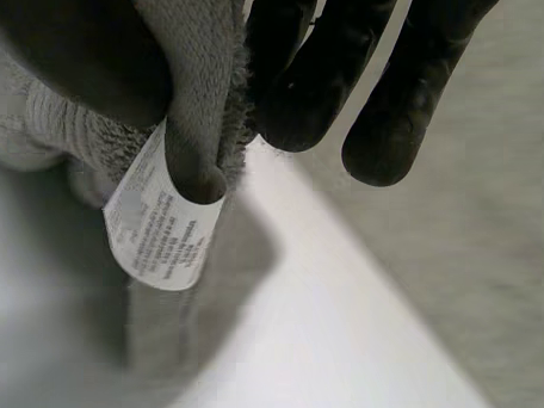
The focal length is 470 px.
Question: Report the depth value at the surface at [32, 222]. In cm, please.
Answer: 26.8 centimetres.

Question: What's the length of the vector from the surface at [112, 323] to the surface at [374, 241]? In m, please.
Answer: 0.448 metres.

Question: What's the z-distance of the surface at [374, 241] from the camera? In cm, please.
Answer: 65.3 centimetres.

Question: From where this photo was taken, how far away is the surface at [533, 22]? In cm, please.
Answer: 54.9 centimetres.

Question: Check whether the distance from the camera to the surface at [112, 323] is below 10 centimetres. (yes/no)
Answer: No.

